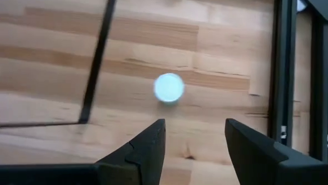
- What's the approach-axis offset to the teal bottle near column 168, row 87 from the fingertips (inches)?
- 2.4 in.
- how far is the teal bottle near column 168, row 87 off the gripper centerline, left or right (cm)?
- 2.3 cm left.
